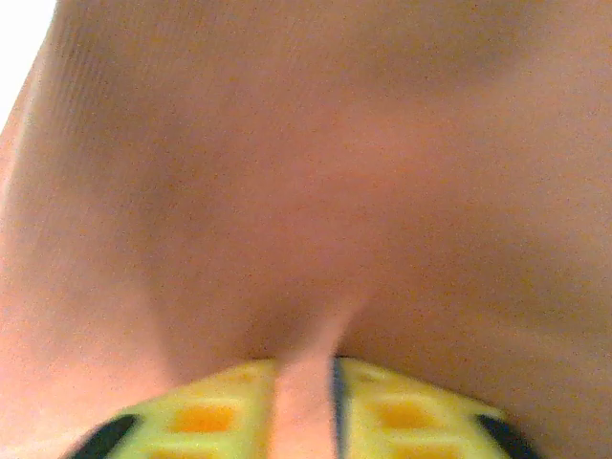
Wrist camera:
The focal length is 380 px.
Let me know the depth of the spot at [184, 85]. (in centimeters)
8.2cm

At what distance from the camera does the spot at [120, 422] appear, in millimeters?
62mm

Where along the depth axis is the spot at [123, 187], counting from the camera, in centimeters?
9.3cm

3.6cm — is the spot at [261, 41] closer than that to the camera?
no

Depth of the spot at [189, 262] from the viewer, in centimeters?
9.7cm

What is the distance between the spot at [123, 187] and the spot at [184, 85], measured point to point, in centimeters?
3.0cm

